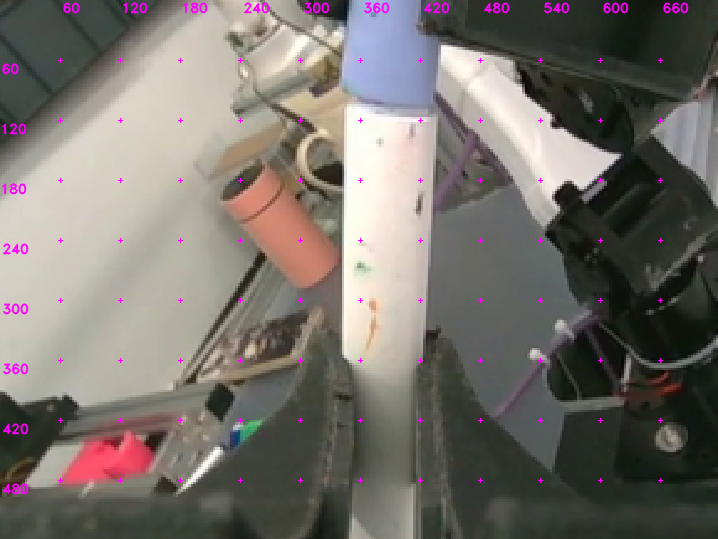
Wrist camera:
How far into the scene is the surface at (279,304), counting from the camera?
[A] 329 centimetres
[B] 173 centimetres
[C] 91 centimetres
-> C
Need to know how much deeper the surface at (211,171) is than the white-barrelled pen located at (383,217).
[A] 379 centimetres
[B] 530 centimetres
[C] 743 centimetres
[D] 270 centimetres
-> D
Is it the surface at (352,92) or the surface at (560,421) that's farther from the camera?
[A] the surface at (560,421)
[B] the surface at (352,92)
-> A
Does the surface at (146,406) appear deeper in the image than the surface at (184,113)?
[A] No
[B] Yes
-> A
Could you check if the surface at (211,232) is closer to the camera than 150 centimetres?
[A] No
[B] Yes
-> A
